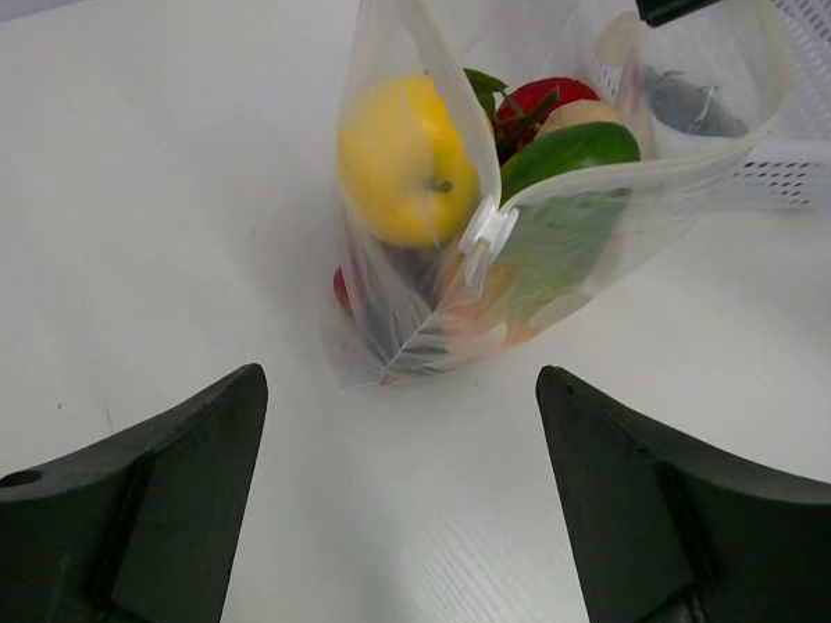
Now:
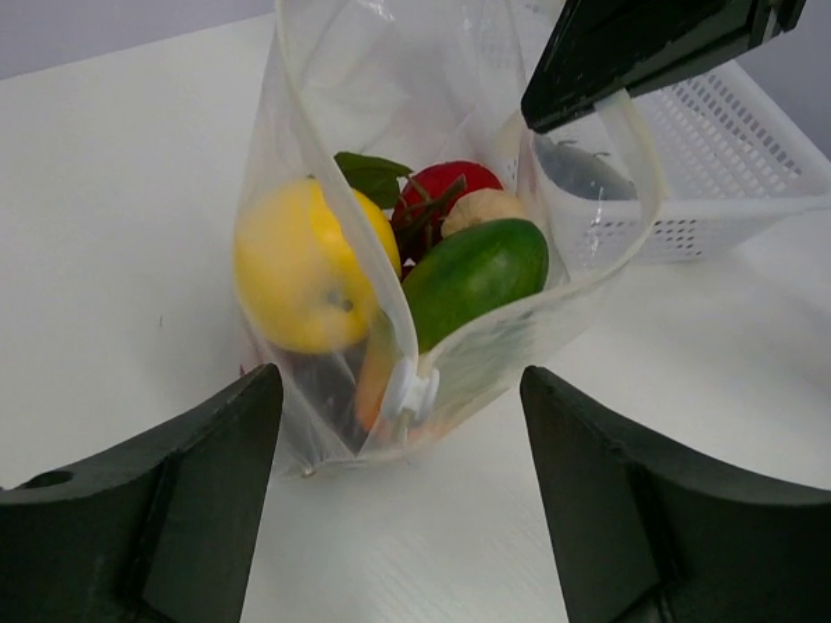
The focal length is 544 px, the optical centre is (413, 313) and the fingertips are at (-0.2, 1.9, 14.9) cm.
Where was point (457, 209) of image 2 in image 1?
[550, 121]
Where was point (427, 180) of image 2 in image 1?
[522, 96]
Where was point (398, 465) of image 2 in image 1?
[466, 382]
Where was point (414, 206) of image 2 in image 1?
[506, 120]
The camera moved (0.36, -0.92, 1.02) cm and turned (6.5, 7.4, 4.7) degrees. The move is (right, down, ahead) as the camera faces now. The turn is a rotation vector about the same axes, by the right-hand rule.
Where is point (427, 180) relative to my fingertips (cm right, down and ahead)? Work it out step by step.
Same point in image 1: (522, 96)
Lens distortion: small, but the shift is too small to rely on once the turn is undone
Estimated depth ≈ 29.0 cm
Right of the camera = (x − centre x) × depth / focal length = (427 − 413) × 29.0 / 544 = 0.7 cm
Down from the camera = (y − centre y) × depth / focal length = (180 − 313) × 29.0 / 544 = -7.1 cm
Offset = (right, down, depth) − fingertips = (0.7, -7.1, 29.0) − (-0.2, 1.9, 14.9) = (0.9, -9.0, 14.1) cm
Is that point where the fingertips would close? no
